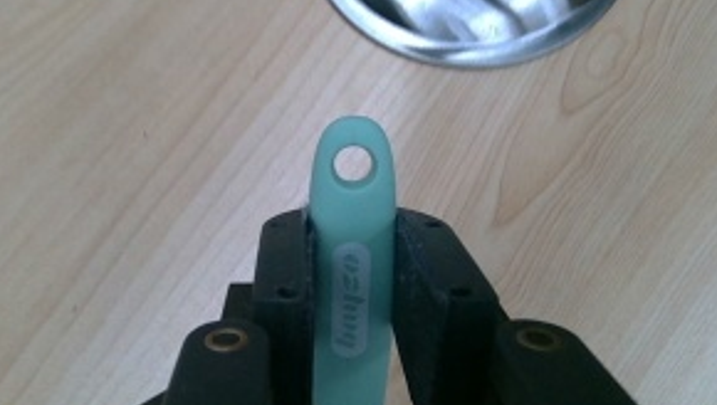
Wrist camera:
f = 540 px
Q1. If I'm looking through this camera, how far away is pixel (409, 161)? Give it in inches.
A1. 9.1 inches

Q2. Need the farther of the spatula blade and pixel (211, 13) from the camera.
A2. Not found

Q3. Depth of the mint-green utensil handle from the viewer? Give it in inches.
A3. 4.2 inches

Q4. please estimate depth for pixel (18, 337)
Give it in inches.
A4. 8.2 inches

